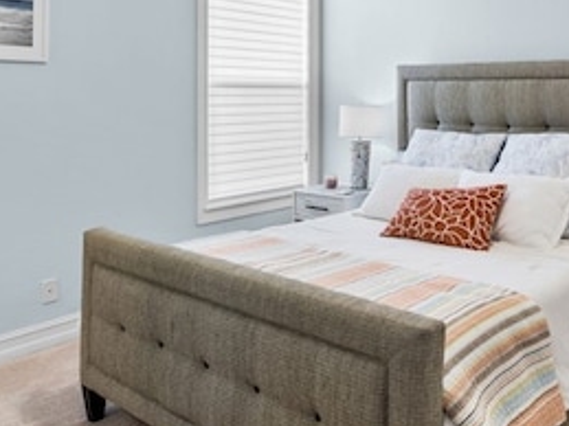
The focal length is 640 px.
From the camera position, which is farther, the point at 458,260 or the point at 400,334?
the point at 458,260

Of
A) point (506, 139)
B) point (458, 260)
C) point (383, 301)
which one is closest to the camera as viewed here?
point (383, 301)

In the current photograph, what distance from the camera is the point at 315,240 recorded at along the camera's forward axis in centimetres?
286

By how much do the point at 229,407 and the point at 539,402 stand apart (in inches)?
36.0

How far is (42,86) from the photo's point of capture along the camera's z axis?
3.37 m

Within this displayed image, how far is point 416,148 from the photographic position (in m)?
3.52

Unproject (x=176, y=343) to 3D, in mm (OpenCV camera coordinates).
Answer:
(-327, 409, 2264)

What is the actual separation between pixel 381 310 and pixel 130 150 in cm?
244

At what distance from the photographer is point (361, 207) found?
352cm

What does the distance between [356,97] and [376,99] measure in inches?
7.1

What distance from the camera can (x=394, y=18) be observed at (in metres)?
4.09

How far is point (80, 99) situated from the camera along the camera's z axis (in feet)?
11.5

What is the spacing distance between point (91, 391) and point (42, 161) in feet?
4.07

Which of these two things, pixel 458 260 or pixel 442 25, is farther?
pixel 442 25

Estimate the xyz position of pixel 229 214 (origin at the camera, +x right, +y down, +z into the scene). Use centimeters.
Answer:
(-32, -1, 423)

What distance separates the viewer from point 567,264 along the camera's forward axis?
7.74ft

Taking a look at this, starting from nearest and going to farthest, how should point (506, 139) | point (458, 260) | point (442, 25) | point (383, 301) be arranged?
point (383, 301) → point (458, 260) → point (506, 139) → point (442, 25)

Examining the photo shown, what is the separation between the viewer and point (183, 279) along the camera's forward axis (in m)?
2.18

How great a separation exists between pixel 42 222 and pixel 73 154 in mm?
364

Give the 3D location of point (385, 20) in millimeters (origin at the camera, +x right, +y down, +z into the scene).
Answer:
(684, -1303, 4144)

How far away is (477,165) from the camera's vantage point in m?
3.20

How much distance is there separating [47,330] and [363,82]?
238 cm
